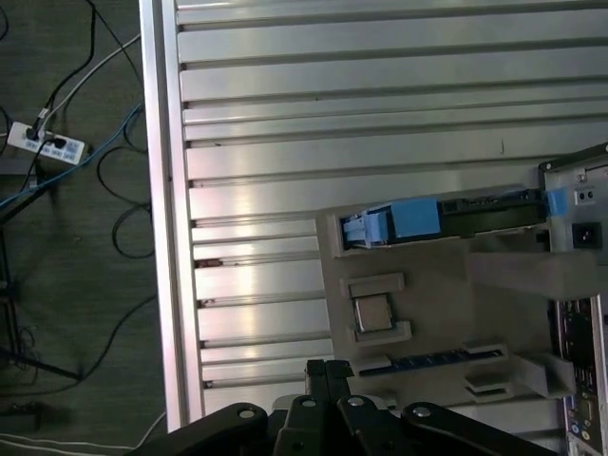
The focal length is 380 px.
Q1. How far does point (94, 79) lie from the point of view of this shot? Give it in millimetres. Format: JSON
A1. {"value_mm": 1227}

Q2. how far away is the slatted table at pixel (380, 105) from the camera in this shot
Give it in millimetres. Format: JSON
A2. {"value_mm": 385}

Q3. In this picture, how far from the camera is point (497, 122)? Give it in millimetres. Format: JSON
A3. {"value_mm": 387}

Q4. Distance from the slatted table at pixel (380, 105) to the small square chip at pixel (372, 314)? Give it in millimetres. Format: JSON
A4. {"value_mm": 210}

